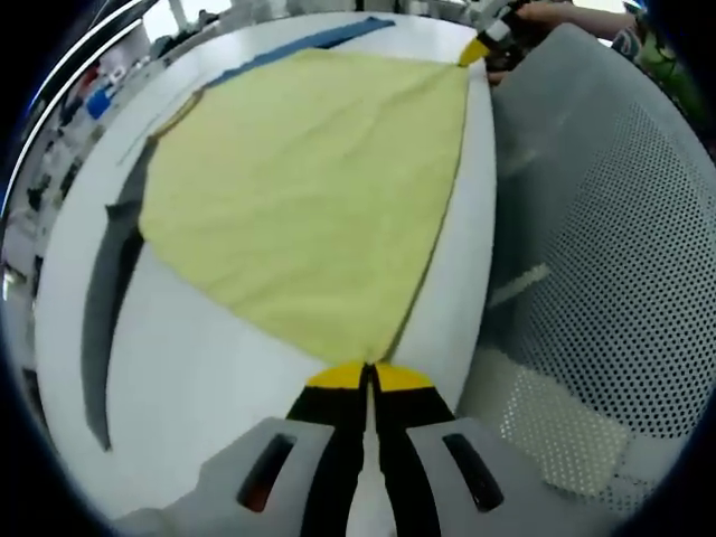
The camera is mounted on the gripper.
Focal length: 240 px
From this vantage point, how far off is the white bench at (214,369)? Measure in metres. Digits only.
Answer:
0.123
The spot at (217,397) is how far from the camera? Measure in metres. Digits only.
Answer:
0.116
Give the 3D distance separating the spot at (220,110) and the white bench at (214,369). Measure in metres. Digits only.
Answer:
0.294
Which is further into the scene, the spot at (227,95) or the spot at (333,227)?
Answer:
spot at (227,95)
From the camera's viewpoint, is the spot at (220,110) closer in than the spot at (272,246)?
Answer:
No.
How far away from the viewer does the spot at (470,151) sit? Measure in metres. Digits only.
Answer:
0.176
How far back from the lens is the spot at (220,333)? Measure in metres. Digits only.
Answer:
0.131
